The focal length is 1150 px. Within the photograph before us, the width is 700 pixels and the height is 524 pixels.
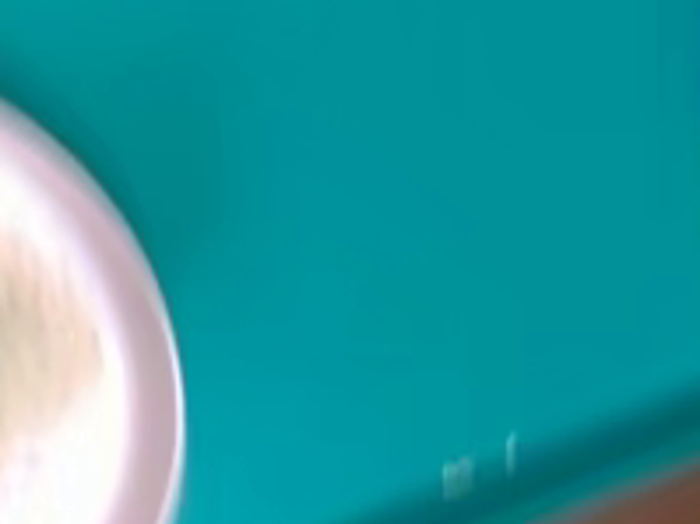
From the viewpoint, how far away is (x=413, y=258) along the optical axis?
1.068 feet

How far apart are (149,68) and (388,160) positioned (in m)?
0.072

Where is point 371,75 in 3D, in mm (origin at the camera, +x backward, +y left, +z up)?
(-307, -5, 50)

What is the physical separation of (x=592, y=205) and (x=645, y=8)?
0.194ft

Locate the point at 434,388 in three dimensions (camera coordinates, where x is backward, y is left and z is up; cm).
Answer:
(-33.9, -2.4, -3.7)

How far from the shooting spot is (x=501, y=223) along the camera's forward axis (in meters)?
0.336

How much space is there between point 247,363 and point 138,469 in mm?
42

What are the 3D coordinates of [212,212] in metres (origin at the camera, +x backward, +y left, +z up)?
(-0.297, 0.036, 0.013)

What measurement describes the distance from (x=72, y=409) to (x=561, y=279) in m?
0.152

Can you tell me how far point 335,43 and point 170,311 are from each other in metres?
0.082

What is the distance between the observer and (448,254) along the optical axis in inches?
13.01

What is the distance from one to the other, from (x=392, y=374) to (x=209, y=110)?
0.312 feet

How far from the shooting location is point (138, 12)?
27.7cm

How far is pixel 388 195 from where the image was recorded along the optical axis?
0.318 m

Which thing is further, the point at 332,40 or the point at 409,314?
the point at 409,314

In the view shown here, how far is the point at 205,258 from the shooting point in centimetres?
29.9

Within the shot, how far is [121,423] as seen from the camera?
289mm

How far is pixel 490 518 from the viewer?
34.6 cm

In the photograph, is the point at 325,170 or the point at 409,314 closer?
the point at 325,170

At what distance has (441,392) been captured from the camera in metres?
0.341
